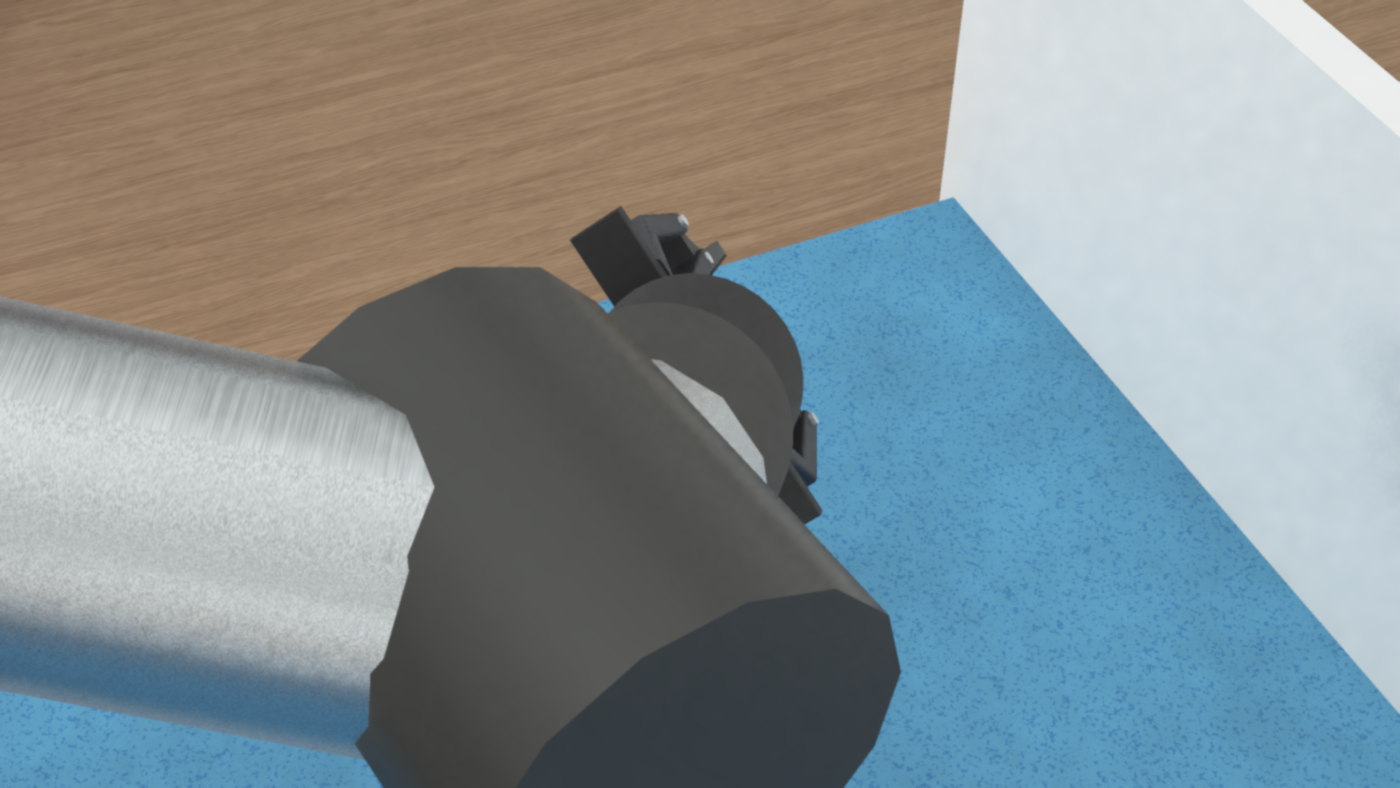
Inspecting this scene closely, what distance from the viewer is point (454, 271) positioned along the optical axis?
43.4cm

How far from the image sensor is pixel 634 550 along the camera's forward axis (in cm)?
37.8

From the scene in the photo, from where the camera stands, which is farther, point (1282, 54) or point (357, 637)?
point (1282, 54)

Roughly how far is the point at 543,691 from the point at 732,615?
1.46 inches

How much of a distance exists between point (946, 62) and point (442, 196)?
644mm

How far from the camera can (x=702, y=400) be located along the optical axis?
18.86 inches

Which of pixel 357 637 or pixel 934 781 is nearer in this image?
pixel 357 637

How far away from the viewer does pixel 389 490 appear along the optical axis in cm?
39.4

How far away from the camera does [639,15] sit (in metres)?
2.50

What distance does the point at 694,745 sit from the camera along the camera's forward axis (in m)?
0.39

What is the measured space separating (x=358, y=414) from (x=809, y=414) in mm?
299

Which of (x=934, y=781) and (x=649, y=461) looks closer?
(x=649, y=461)

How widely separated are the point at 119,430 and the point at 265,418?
2.8 cm

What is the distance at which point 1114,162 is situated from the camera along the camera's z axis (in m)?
0.86

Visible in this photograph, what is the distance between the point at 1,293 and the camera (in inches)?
83.55

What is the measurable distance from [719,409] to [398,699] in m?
0.13

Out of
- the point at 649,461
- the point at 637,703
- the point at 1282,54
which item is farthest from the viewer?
the point at 1282,54

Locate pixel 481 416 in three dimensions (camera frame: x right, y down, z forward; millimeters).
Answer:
(-44, 5, 403)

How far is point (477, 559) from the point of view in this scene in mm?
384

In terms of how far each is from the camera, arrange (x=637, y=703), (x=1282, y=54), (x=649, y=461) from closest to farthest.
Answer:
(x=637, y=703)
(x=649, y=461)
(x=1282, y=54)

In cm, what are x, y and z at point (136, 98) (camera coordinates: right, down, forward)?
(-66.5, -34.9, 236.8)

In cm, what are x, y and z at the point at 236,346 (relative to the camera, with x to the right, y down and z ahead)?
(-47.7, -4.9, 206.8)

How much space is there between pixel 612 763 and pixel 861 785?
0.40 metres
